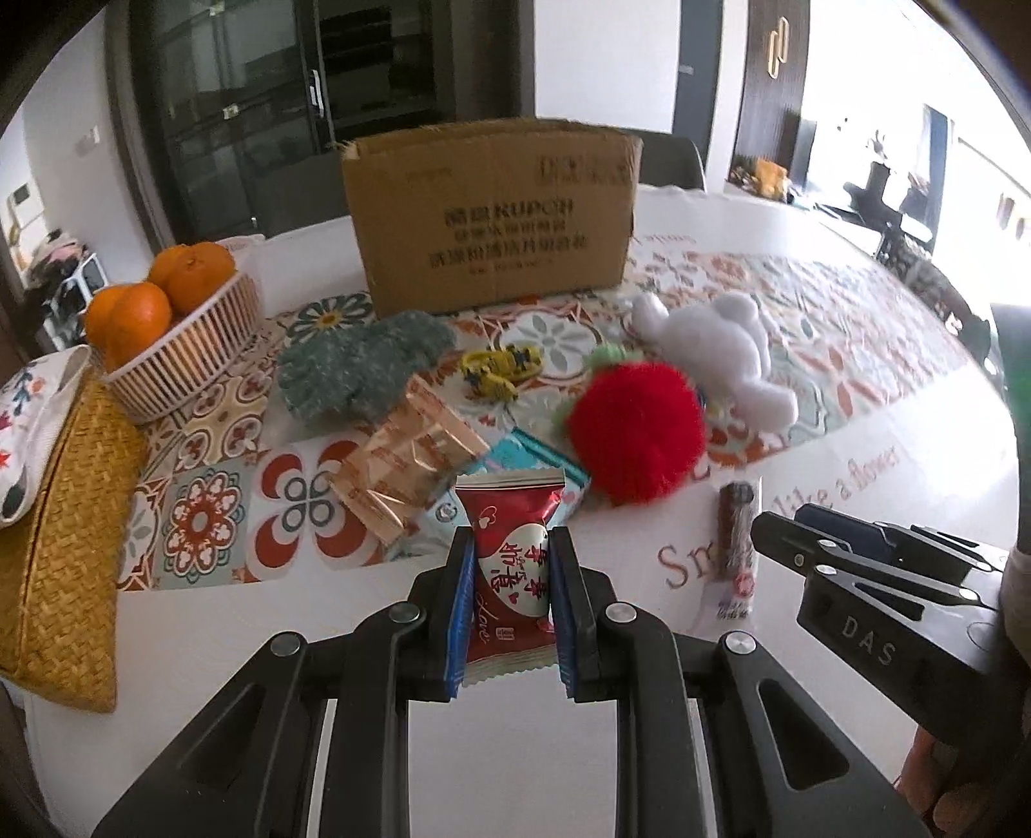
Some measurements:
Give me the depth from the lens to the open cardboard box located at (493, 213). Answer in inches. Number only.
10.5

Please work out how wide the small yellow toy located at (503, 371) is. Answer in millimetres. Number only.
37

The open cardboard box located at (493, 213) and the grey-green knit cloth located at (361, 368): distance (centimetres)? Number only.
15.2

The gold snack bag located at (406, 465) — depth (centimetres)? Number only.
20.1

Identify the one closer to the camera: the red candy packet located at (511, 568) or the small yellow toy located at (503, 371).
red candy packet

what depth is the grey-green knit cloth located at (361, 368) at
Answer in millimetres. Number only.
251

